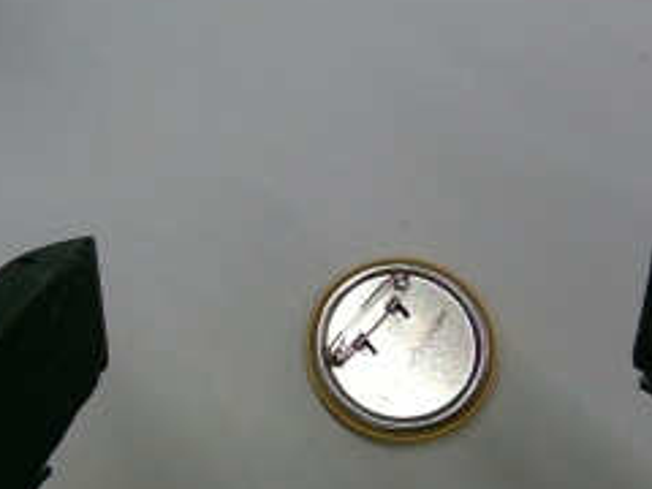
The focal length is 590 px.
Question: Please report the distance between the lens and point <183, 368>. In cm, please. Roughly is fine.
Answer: 14 cm.

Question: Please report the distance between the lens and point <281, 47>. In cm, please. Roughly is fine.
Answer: 19 cm.

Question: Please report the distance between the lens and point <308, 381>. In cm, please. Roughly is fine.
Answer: 14 cm.

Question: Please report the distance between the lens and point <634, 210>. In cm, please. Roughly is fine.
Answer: 15 cm.

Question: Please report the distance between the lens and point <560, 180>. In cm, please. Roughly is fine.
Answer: 16 cm.

